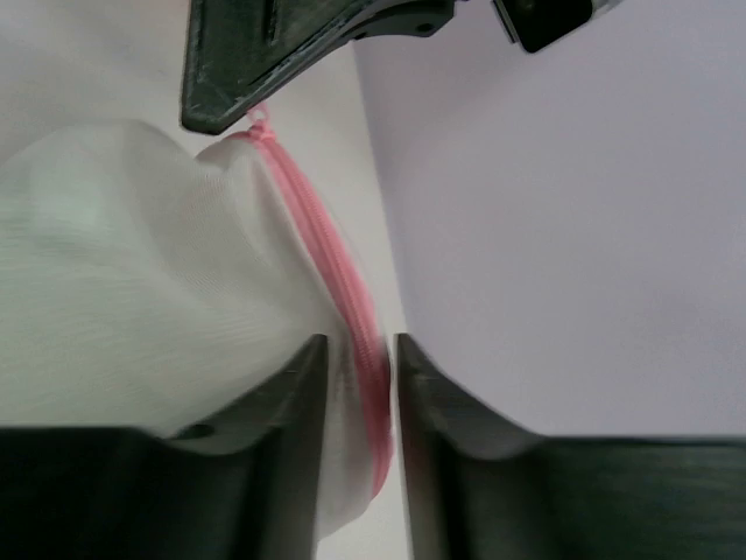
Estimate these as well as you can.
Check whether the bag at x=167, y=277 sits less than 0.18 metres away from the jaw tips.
yep
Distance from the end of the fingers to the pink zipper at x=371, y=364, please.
roughly 1.2 centimetres
